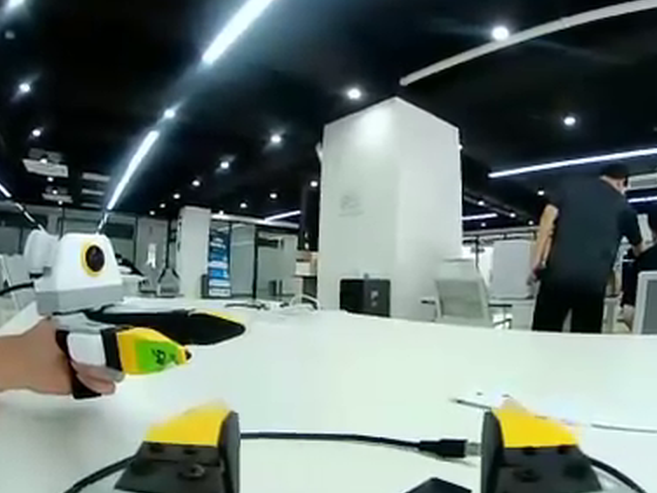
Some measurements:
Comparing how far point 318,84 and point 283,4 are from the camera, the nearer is point 283,4.
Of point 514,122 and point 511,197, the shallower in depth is point 514,122.
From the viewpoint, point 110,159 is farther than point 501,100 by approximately 1.50 metres.
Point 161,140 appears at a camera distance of 4.44 metres.
